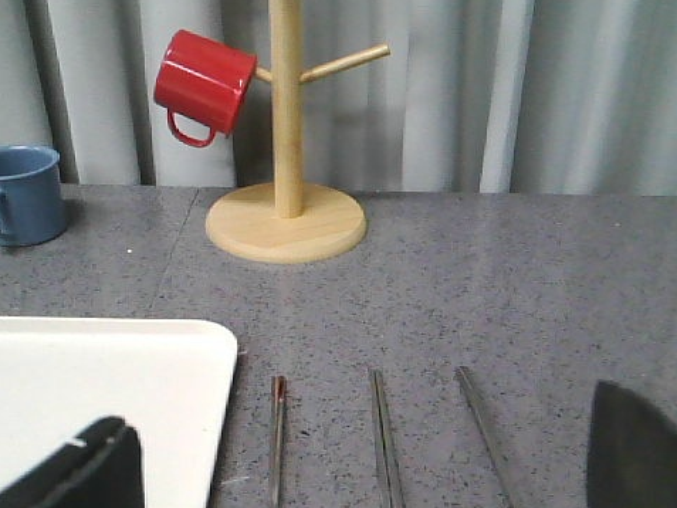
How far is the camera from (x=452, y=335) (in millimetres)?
513

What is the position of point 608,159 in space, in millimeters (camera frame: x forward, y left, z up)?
(731, -282, 99)

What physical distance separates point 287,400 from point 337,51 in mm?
378

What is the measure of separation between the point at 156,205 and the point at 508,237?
34.0 centimetres

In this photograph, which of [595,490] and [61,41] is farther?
[61,41]

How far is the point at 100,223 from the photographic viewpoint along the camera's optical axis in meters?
0.651

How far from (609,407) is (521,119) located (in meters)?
0.647

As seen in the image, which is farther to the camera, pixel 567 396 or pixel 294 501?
pixel 567 396

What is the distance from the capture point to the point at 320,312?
53.5 cm

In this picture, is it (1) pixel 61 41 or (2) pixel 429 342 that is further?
(1) pixel 61 41

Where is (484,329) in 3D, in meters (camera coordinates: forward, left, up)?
(0.521, -0.110, -0.057)

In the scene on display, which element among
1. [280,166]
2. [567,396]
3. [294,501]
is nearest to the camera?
[294,501]

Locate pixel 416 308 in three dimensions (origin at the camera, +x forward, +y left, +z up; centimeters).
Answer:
(54.4, -6.1, -4.3)

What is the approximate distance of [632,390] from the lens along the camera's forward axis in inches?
18.29

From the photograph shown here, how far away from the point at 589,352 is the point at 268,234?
0.283 metres

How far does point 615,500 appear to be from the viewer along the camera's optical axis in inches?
4.17

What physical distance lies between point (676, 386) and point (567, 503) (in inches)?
5.62

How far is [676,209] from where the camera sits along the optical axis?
2.343 ft

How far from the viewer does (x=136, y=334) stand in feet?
1.628

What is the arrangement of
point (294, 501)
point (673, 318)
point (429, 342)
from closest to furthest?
point (294, 501)
point (429, 342)
point (673, 318)

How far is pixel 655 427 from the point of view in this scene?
0.100 m

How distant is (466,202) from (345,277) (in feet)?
0.654

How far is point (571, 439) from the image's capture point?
42.4 cm
